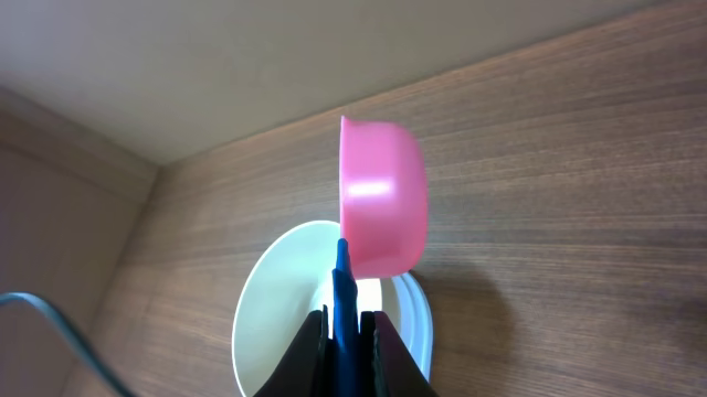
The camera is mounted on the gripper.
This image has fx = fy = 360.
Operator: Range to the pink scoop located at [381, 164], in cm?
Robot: 13.3 centimetres.
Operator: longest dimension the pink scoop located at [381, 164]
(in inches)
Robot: 2.4 inches.
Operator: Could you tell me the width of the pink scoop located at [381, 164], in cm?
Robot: 3.4 centimetres.
